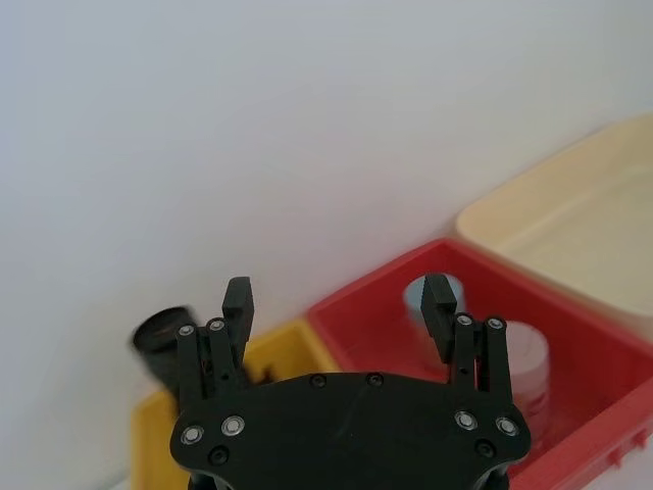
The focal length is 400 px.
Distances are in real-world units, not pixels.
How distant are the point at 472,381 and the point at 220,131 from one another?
27.5 cm

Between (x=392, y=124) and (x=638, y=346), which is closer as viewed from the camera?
(x=638, y=346)

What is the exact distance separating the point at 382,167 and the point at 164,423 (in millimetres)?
324

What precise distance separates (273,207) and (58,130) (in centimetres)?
17.3

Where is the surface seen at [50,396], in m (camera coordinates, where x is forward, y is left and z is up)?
(0.334, 0.231, -0.126)

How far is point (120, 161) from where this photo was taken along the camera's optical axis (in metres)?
0.298

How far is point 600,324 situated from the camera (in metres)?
0.286

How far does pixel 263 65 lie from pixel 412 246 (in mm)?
252

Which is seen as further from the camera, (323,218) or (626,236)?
(626,236)

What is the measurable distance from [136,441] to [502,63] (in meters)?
0.530

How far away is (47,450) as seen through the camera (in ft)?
1.141

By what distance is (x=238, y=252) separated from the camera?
36.5 centimetres

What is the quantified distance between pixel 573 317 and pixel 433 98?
0.826 feet

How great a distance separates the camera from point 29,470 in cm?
34.6

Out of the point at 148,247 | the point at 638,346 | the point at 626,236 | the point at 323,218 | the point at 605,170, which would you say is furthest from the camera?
the point at 605,170

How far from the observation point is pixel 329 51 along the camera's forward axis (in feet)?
1.153

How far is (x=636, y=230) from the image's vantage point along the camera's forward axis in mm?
470

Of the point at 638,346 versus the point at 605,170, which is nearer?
the point at 638,346

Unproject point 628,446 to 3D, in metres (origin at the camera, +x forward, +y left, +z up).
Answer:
(0.273, -0.207, -0.137)

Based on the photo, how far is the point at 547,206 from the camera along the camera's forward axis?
525 millimetres

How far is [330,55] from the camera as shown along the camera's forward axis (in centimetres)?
35.3

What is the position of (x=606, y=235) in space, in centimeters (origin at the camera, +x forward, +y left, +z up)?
(48.0, -33.9, 1.3)

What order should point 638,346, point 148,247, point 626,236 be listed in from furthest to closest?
1. point 626,236
2. point 148,247
3. point 638,346
